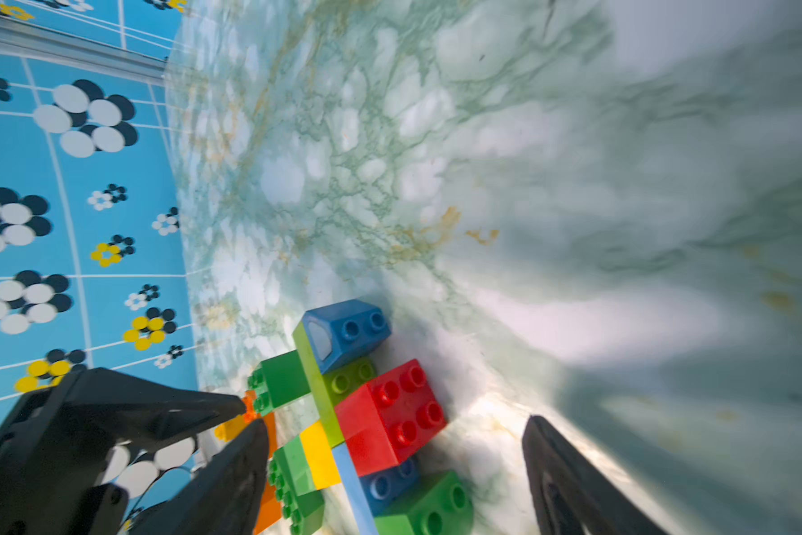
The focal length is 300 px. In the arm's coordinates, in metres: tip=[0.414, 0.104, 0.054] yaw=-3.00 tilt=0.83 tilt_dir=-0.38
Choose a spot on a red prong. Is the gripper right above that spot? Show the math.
Red prong: at (390, 416)
Spot straight below the gripper: (457, 389)
Gap right in the image ≈ -0.015 m
Gap up in the image ≈ -0.008 m
Image right, in the arm's axes = (cos(yaw), sin(yaw)) = (cos(-3.00), sin(-3.00)) = (-0.990, -0.141)
Image up, in the arm's axes = (-sin(yaw), cos(yaw)) = (0.141, -0.990)
Move = gap right × image right + gap up × image up = -0.015 × (-0.990, -0.141) + (-0.008) × (0.141, -0.990) = (0.014, 0.010) m
New position = tip + move = (0.414, 0.104) + (0.014, 0.010) = (0.428, 0.114) m
Distance to move = √(0.014² + 0.010²) = 0.017 m
Lined up (within 0.02 m)? 0.017 < 0.02, so yes
